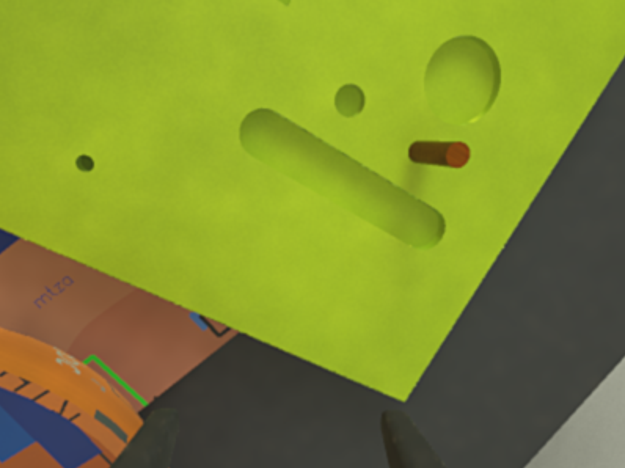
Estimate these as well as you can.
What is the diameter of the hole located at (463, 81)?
approx. 0.025 m
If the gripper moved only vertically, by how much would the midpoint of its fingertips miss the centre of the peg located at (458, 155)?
approx. 0.075 m
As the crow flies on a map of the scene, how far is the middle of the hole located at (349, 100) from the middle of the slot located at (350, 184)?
approx. 0.024 m
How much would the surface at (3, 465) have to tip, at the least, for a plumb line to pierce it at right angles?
approx. 0°
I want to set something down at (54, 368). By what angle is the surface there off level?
approx. 78°
